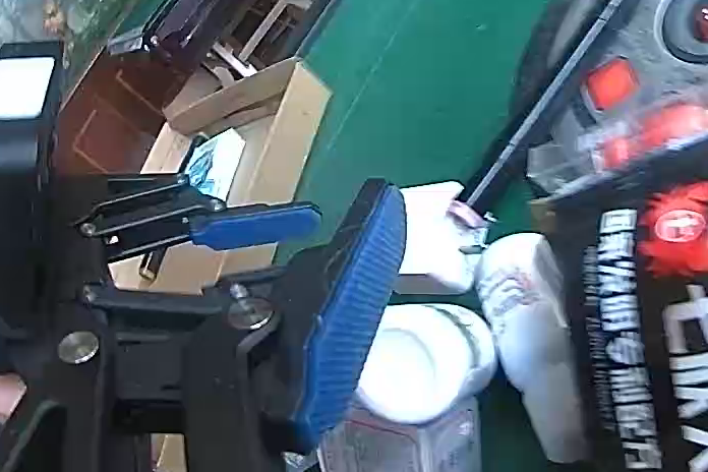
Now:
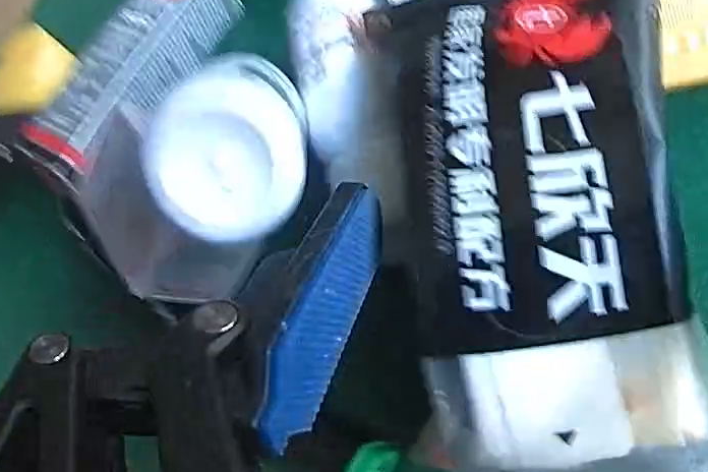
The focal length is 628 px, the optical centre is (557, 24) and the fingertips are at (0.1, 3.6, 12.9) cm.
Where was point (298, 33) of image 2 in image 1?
[484, 298]
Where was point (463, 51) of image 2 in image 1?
[615, 265]
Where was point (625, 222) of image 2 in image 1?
out of view
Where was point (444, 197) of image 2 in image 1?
[607, 391]
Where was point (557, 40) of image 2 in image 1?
[692, 249]
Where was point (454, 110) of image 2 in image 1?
[610, 320]
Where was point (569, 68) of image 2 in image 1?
[702, 278]
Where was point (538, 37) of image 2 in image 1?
[677, 246]
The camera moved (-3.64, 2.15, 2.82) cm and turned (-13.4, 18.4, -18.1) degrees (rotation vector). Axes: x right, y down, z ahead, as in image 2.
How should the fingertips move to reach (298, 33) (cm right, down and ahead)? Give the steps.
Match in image 1: (484, 298)
Lens distortion: large, but it has little effect on this depth
Corrected for the turn = (484, 298) rotated by (13.4, -18.4, 18.1) degrees = (214, 89)
Shift in x = 214 - 298 = -84 px
Pixels from centre = 214 - 557 = -343 px
Depth = (focal length × move right - pixels from centre × move ahead) / shift = (628 × (-3.64) - (-343) × 2.82) / (-84) = (-2285.92 - (-967.26)) / (-84) = -1318.66 / (-84) = 15.7 cm
Right of the camera ≈ -6.9 cm
Down from the camera ≈ 0.2 cm
From the fingertips = (right, down, depth) - fingertips = (-6.9, 0.2, 15.7) - (0.1, 3.6, 12.9) = (-7.0, -3.4, 2.8) cm
Would closing now pinch that exact spot? no
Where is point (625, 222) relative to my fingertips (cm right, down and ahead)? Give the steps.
Match in image 1: out of view, so can't triangulate
Depth by eye ≈ 10.8 cm
Right of the camera = (x - centre x) × depth / focal length = (625 - 557) × 10.8 / 628 = 1.2 cm
Down from the camera = (y - centre y) × depth / focal length = (222 - 24) × 10.8 / 628 = 3.4 cm
From the fingertips = (right, down, depth) - fingertips = (1.2, 3.4, 10.8) - (0.1, 3.6, 12.9) = (1.1, -0.2, -2.1) cm
Would closing now pinch that exact spot? yes
